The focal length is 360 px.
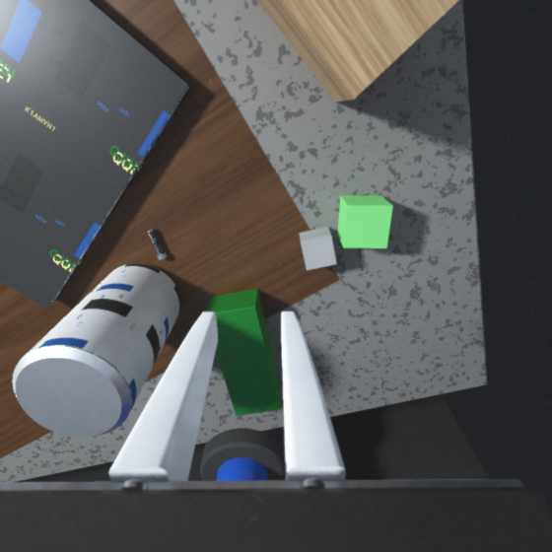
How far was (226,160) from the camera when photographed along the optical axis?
0.26 m

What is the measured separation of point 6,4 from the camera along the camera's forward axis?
0.704ft

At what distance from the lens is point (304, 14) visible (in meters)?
0.16

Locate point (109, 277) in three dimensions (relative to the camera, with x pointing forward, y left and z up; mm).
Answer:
(275, 126, -1)

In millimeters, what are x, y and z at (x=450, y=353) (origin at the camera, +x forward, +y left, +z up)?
(334, -161, -71)

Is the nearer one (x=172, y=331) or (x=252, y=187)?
(x=252, y=187)

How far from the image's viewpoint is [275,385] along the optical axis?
1.036 ft

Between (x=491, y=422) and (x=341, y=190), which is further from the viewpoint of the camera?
(x=491, y=422)

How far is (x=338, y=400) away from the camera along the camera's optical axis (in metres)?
0.36

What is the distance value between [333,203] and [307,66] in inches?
3.71

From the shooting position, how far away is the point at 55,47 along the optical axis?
223 millimetres

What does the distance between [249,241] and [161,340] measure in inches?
3.98

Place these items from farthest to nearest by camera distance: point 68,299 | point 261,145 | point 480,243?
point 480,243, point 68,299, point 261,145

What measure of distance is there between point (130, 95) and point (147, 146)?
1.26 inches

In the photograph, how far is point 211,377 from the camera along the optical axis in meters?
0.35

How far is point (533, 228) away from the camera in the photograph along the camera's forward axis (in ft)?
3.85

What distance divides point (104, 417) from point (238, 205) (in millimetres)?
167

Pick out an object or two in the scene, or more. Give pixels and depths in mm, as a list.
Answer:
- can (99, 354): 195 mm
- block (317, 248): 268 mm
- bolt (157, 245): 286 mm
- book (70, 133): 244 mm
